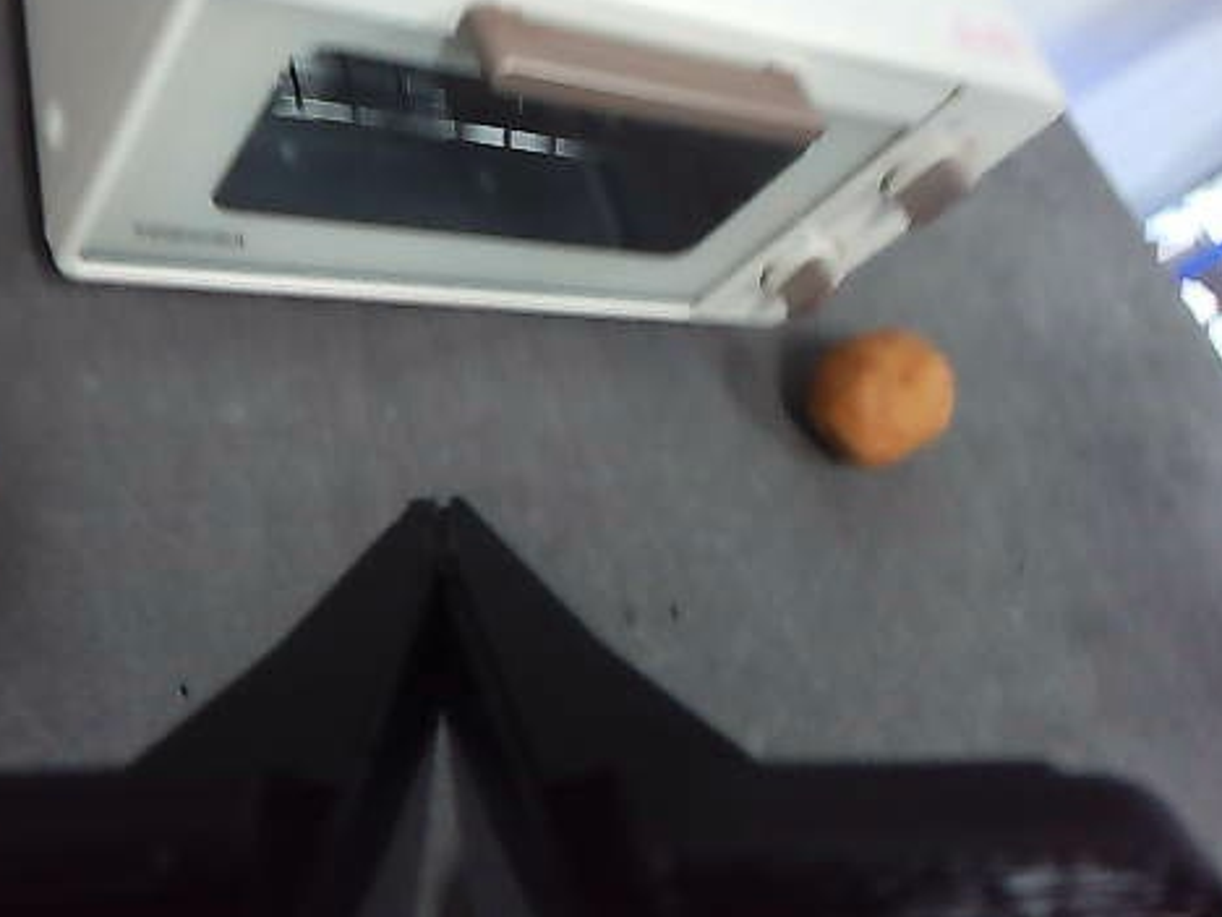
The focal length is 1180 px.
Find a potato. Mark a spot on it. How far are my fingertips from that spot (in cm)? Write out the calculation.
Where the fingertips would meet: pixel (446, 584), depth: about 12.3 cm
Potato: pixel (878, 398), depth: about 57.1 cm
Ahead = object depth - fingertip depth = 57.1 - 12.3 = 44.8 cm
Right of the fingertips: about 21.1 cm
Down from the fingertips: about 1.8 cm
Total distance = sqrt(ahead^2 + right^2 + down^2) = sqrt(44.8^2 + 21.1^2 + 1.8^2) = 49.6 cm
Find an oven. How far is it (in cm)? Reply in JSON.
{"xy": [523, 35], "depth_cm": 34.6}
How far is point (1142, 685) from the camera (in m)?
0.631
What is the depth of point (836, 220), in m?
0.515
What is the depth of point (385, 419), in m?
0.488
